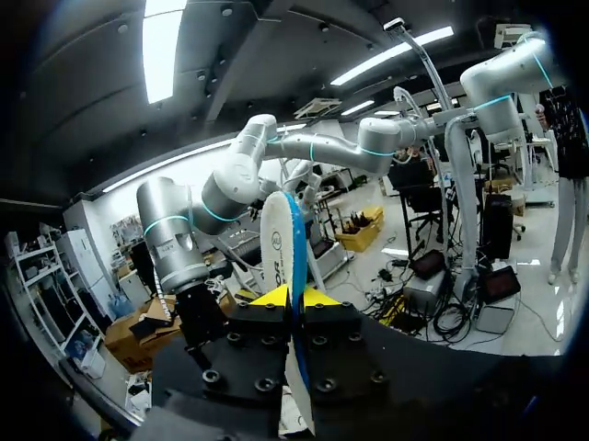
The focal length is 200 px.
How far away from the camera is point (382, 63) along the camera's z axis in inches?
125.96

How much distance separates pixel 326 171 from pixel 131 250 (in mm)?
5715

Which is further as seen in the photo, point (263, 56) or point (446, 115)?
point (263, 56)

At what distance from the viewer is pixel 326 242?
2117 millimetres

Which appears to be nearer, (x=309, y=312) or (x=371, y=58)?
(x=309, y=312)

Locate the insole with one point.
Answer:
(279,240)

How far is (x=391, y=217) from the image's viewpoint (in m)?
2.974

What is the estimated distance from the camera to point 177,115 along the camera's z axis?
3176 mm

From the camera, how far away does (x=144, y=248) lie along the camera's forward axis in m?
2.565

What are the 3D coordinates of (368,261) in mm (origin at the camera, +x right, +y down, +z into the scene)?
(813, 518, 2049)

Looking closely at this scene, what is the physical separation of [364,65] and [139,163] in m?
4.801

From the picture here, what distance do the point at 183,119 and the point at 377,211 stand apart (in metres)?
4.404

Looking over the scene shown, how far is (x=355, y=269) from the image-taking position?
1996mm

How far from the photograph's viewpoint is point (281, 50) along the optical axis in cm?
246.6

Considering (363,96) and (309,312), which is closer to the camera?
(309,312)

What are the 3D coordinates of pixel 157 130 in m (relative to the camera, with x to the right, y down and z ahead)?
(-3.131, -1.918, 3.269)

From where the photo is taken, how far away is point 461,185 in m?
0.629

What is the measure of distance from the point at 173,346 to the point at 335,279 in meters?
1.708
